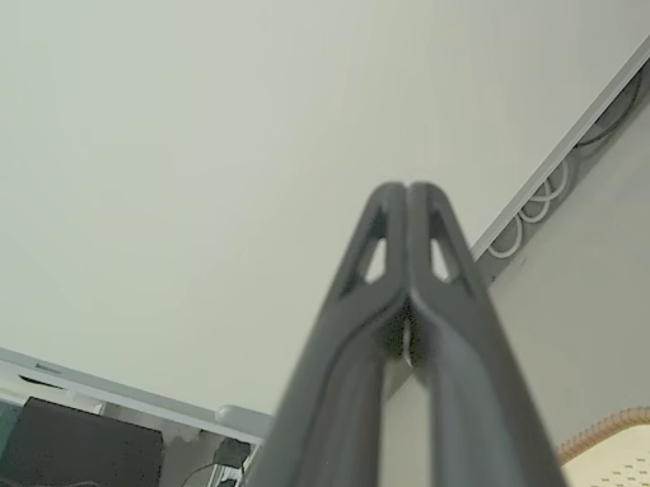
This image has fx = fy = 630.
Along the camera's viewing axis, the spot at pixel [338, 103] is 69.8 cm out.
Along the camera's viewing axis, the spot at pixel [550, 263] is 80.5 cm out.
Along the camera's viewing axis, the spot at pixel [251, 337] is 92.4 cm out.
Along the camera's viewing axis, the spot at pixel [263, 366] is 96.6 cm out.
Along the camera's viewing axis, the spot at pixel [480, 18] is 63.7 cm out.
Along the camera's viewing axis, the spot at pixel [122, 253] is 82.3 cm out.
